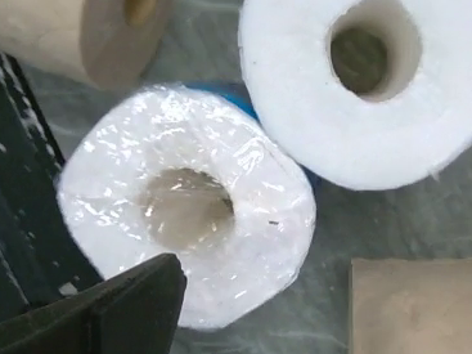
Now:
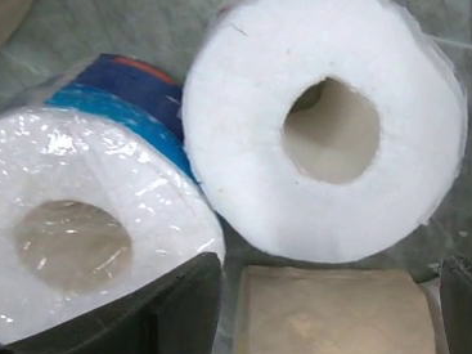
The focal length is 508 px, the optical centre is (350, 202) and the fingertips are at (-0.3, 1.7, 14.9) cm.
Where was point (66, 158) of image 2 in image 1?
[174, 125]
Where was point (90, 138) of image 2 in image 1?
[193, 106]
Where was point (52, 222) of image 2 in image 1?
[169, 188]
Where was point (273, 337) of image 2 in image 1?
[376, 314]
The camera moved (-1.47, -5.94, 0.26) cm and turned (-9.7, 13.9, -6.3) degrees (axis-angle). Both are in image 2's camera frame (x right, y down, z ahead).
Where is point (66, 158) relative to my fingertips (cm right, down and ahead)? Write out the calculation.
Match in image 1: (174, 125)
Lens distortion: small
Corrected for the turn = (174, 125) rotated by (9.7, -13.9, 6.3) degrees = (24, -13)
Shift in y = -13 − 158 = -171 px
Pixels from centre = -13 − 202 = -215 px
Depth = (focal length × move down − pixels from centre × move ahead) / shift = (508 × (-5.94) − (-215) × 0.26) / (-171) = (-3017.52 − (-55.9)) / (-171) = -2961.62 / (-171) = 17.3 cm
Right of the camera = (x − centre x) × depth / focal length = (66 − 350) × 17.3 / 508 = -9.7 cm
Down from the camera = (y − centre y) × depth / focal length = (158 − 202) × 17.3 / 508 = -1.5 cm
Offset = (right, down, depth) − fingertips = (-9.7, -1.5, 17.3) − (-0.3, 1.7, 14.9) = (-9.4, -3.2, 2.4) cm
Would the fingertips close on that exact spot? no
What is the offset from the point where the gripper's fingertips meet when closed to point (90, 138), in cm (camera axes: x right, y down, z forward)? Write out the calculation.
Match in image 1: (193, 106)
Lens distortion: small
Corrected for the turn = (193, 106) rotated by (9.7, -13.9, 6.3) degrees = (50, -32)
Shift in y = -32 − 138 = -170 px
Pixels from centre = -32 − 202 = -234 px
Depth = (focal length × move down − pixels from centre × move ahead) / shift = (508 × (-5.94) − (-234) × 0.26) / (-170) = (-3017.52 − (-60.84)) / (-170) = -2956.68 / (-170) = 17.4 cm
Right of the camera = (x − centre x) × depth / focal length = (90 − 350) × 17.4 / 508 = -8.9 cm
Down from the camera = (y − centre y) × depth / focal length = (138 − 202) × 17.4 / 508 = -2.2 cm
Offset = (right, down, depth) − fingertips = (-8.9, -2.2, 17.4) − (-0.3, 1.7, 14.9) = (-8.6, -3.9, 2.5) cm
Would the fingertips close on that exact spot? no
